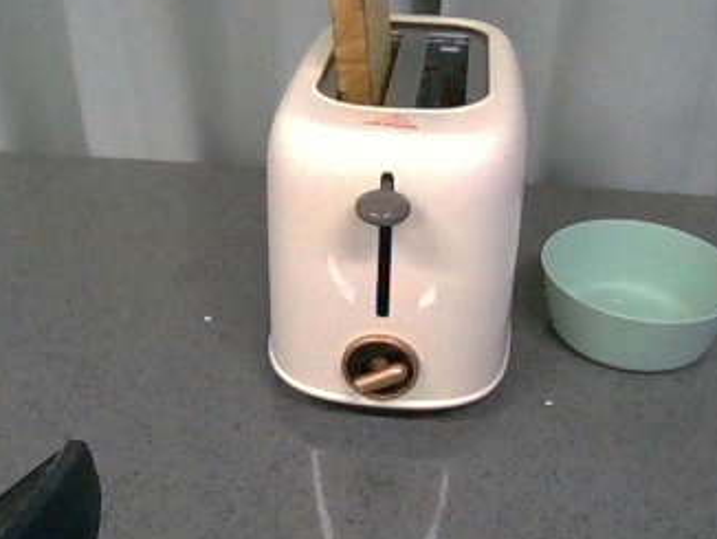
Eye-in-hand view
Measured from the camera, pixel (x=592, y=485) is 433 mm away.
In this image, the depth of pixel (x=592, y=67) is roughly 693 mm.
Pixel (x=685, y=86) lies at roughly 684 mm from the camera.
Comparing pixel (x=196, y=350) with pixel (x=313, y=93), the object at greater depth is pixel (x=196, y=350).
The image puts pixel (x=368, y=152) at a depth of 396 mm.
